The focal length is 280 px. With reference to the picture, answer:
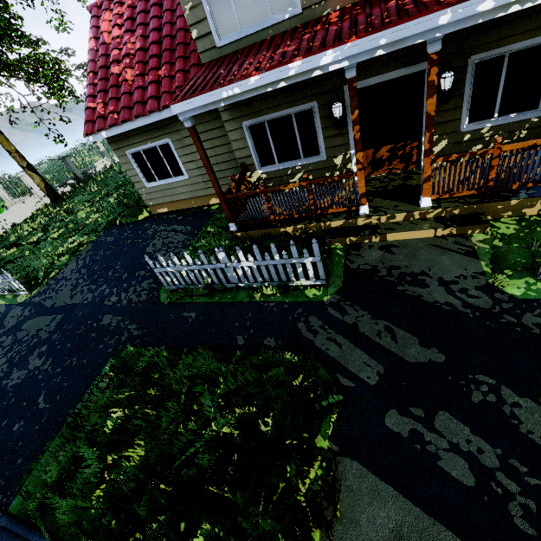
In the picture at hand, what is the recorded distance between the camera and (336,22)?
4.99m

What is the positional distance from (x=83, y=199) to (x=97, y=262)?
31.0 ft

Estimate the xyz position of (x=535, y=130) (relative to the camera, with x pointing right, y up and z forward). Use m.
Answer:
(5.63, 2.98, 5.92)

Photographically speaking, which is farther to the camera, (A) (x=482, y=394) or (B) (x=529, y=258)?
(B) (x=529, y=258)

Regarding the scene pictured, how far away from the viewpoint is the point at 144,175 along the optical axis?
10.4 metres

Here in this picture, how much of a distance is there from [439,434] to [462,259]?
122 inches

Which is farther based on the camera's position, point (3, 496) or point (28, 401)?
point (28, 401)

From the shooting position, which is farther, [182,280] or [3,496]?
[182,280]

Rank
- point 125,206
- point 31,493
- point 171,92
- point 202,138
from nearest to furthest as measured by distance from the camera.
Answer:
point 31,493 → point 171,92 → point 202,138 → point 125,206

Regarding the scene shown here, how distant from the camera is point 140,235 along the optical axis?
9963mm

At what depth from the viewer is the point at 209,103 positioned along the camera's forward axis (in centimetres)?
532

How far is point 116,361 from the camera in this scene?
18.1 feet

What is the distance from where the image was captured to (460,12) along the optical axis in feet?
12.2

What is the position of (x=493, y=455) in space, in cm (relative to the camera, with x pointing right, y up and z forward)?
(234, -194, 291)

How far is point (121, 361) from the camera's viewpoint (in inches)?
210

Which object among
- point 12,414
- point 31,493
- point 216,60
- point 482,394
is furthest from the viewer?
point 216,60

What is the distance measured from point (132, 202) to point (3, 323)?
663 cm

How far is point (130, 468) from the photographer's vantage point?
379 centimetres

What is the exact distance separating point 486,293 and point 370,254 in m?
2.02

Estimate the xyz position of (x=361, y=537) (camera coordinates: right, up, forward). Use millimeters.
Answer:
(907, -2667, 2769)

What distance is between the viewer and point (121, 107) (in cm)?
852

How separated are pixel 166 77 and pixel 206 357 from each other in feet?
25.9

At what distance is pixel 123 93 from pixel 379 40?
7.89 metres
